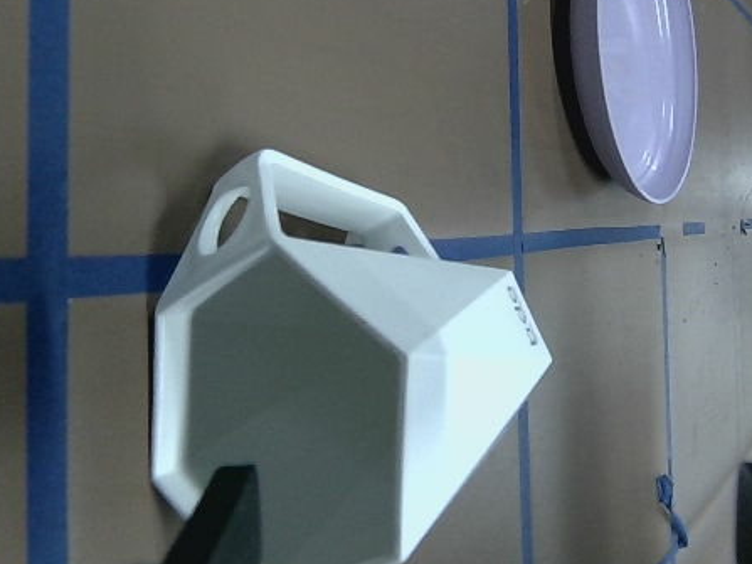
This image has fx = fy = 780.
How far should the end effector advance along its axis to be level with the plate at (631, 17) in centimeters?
38 centimetres.
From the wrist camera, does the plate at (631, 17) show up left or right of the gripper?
Right.
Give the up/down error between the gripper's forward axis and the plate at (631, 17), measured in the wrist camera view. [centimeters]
14 centimetres up.
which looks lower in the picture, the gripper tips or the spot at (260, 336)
The gripper tips.
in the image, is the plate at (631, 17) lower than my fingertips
No.
